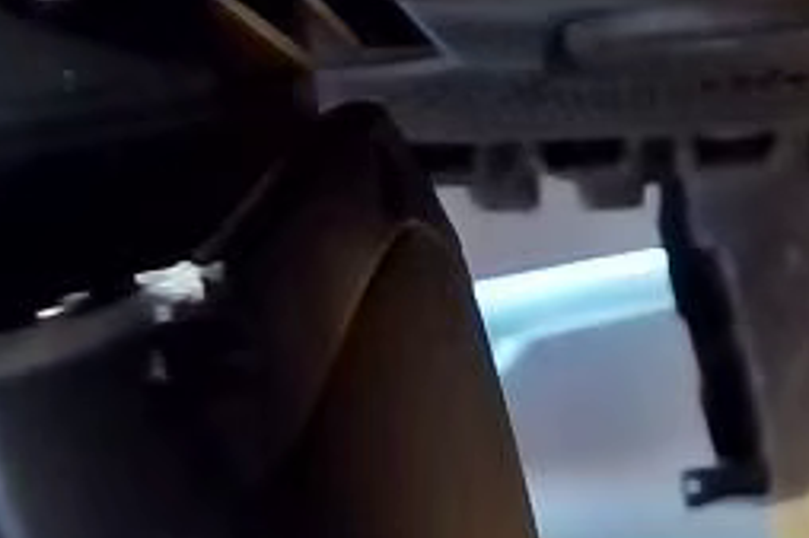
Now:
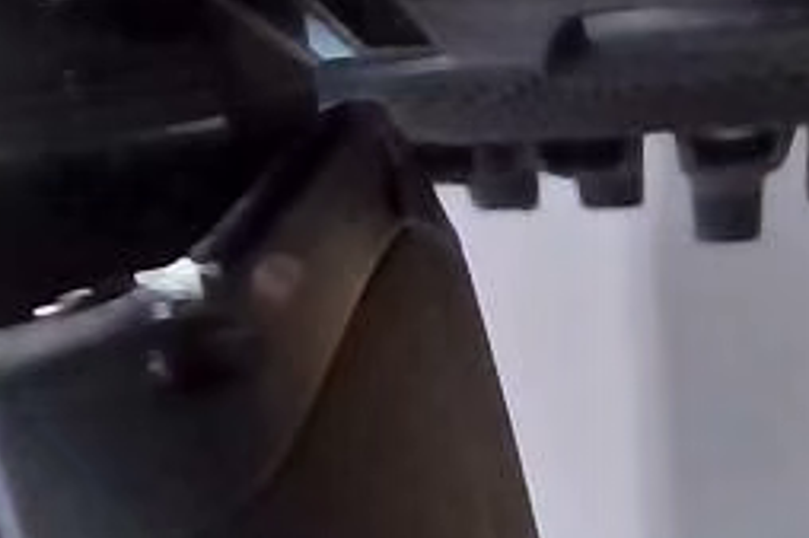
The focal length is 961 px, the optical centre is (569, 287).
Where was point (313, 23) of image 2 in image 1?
on the gripper
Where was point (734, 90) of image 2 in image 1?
on the gripper
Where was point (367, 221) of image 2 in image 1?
on the gripper
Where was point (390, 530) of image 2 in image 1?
on the gripper
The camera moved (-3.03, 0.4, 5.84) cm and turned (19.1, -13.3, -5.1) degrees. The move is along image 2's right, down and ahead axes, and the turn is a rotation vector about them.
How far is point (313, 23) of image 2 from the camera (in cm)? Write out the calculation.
In image 1: it moves with the camera, so can't triangulate
Depth by eye ≈ 7.1 cm
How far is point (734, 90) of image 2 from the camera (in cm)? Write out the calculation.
In image 1: it moves with the camera, so can't triangulate
Depth by eye ≈ 8.1 cm
